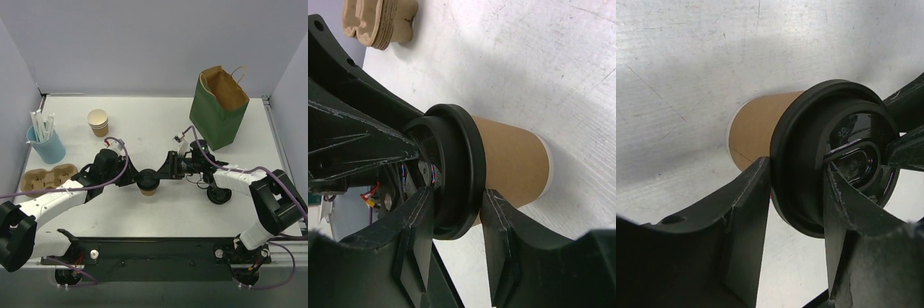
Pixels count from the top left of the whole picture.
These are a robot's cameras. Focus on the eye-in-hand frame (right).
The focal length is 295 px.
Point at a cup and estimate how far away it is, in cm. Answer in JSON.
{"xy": [758, 129], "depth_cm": 18.6}
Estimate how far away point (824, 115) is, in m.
0.148
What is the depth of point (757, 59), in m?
0.227
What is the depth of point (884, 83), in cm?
32.5
